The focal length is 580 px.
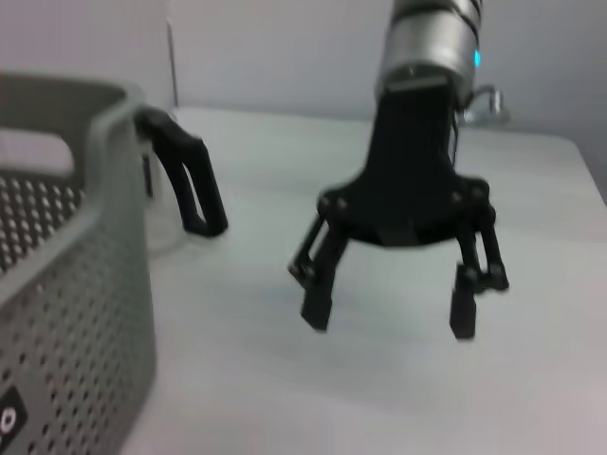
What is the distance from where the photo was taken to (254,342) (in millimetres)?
414

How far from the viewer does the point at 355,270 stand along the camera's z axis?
0.500m

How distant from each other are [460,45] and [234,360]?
0.821ft

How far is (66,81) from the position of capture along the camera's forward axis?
12.83 inches

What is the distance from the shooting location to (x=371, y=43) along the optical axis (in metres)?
0.817

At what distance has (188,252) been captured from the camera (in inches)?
20.49

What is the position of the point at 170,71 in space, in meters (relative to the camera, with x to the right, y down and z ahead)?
(-0.191, -0.242, 0.876)

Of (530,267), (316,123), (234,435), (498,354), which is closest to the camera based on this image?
(234,435)

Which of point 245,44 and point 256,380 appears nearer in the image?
point 256,380

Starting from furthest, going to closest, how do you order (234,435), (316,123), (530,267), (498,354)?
(316,123) → (530,267) → (498,354) → (234,435)

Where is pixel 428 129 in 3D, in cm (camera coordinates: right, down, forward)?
(7.2, -5.6, 31.9)

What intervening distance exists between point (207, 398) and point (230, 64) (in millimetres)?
612

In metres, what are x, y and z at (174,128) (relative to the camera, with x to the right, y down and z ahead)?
(-0.101, -0.085, 0.477)

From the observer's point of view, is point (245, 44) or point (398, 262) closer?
point (398, 262)

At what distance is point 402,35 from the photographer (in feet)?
1.201

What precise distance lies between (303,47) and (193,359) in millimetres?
567

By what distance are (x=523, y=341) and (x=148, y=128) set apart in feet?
1.086

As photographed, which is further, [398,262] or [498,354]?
[398,262]

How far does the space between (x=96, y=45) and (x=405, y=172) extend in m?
0.517

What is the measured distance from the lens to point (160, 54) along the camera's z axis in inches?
33.22

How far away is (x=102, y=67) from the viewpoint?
708 millimetres

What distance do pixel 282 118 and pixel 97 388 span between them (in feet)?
2.013

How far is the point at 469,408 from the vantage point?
36.2cm
